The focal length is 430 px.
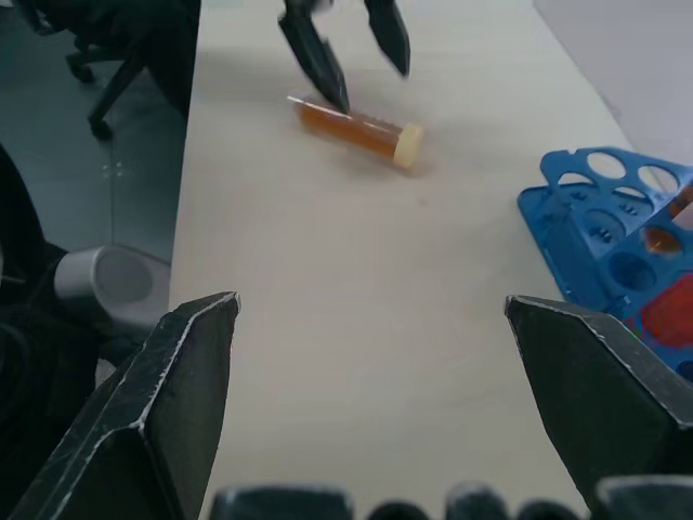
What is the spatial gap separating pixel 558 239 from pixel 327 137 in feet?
0.644

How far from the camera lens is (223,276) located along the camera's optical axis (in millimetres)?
281

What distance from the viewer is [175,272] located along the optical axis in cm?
28.0

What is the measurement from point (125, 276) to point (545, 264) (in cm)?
37.6

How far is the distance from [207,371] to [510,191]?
1.046 ft

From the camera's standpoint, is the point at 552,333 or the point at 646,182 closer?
the point at 552,333

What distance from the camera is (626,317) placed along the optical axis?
0.794 ft

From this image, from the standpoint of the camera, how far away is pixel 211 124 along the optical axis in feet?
1.186

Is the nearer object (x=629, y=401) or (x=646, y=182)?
(x=629, y=401)

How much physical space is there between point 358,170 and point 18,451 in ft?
1.045

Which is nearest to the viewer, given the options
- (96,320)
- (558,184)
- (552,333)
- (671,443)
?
(671,443)

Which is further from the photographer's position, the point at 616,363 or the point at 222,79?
the point at 222,79

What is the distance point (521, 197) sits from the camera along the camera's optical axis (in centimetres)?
33.5

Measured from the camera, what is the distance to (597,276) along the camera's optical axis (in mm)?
258

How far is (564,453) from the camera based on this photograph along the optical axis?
79 mm

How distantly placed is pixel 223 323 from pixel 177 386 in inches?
0.88

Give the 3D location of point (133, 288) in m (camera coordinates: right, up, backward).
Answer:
(-0.206, -0.029, -0.422)

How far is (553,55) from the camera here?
0.452 m

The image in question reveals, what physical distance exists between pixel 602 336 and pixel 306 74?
0.938 ft

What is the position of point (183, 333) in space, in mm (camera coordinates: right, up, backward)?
(-26, -12, -70)

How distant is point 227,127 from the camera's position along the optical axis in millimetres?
360

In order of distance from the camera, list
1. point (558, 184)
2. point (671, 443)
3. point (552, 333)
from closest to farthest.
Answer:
point (671, 443)
point (552, 333)
point (558, 184)

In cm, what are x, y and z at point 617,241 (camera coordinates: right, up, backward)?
(17.3, 1.2, -26.5)
